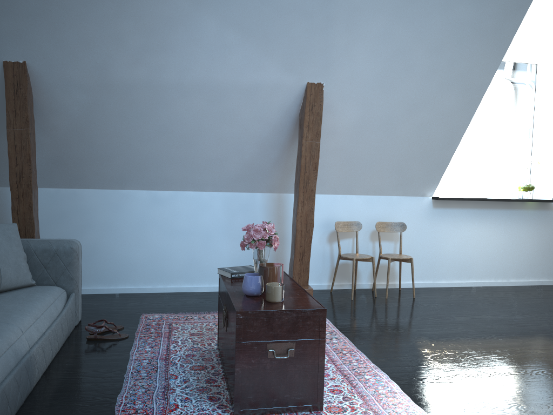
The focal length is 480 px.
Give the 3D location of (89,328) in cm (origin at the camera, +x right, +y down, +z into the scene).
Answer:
(-131, 85, 336)

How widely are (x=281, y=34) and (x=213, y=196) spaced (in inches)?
65.4

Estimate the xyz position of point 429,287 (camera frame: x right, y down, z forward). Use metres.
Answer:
(1.61, 0.84, 5.03)

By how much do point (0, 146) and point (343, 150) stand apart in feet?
9.48

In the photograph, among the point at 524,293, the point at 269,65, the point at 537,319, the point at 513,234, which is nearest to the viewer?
the point at 269,65

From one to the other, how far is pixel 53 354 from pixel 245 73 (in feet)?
7.72

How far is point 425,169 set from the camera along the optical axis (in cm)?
469

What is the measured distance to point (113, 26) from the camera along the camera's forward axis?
332 cm

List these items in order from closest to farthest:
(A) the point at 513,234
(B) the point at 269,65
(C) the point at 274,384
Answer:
1. (C) the point at 274,384
2. (B) the point at 269,65
3. (A) the point at 513,234

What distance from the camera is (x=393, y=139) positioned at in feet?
14.3

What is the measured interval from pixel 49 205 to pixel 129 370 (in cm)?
219

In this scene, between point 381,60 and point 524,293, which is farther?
point 524,293

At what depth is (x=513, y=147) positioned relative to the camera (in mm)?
19933

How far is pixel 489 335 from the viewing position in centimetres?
348

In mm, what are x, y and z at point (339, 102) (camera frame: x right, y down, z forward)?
(532, -875, 4012)

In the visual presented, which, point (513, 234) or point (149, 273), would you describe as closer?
point (149, 273)

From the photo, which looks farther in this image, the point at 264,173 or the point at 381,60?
the point at 264,173

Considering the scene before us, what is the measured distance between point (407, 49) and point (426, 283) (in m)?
2.46

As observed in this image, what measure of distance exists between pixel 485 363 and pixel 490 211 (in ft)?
8.51

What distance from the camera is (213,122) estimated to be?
3.98 m

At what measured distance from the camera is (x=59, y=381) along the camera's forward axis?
2503mm

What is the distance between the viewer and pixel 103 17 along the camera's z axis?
10.7 ft

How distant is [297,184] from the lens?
13.4 feet
